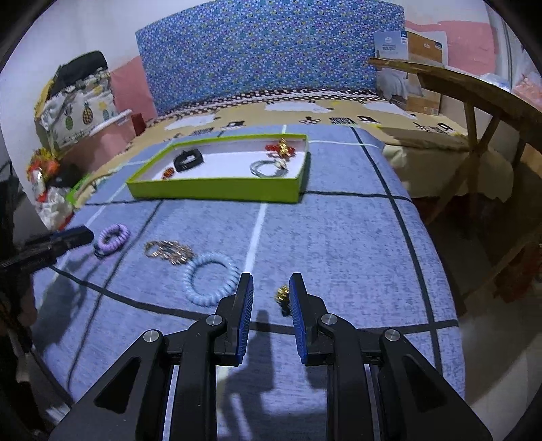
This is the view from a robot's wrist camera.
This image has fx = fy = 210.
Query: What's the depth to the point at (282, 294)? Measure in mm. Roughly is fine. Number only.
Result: 151
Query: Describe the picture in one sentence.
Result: A black gripper reaches over a bed with a blue patterned sheet, where a green-rimmed white tray and several small accessory-like items lie, with a wooden piece of furniture at the right.
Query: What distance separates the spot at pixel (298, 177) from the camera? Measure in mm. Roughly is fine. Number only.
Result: 220
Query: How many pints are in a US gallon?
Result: Eight pints
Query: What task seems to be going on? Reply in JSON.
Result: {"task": "picking up small accessories from a bed, possibly to put them in a tray"}
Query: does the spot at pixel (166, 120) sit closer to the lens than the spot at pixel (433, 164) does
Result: no
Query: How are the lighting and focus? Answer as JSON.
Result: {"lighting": "bright and fairly even", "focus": "mostly clear"}
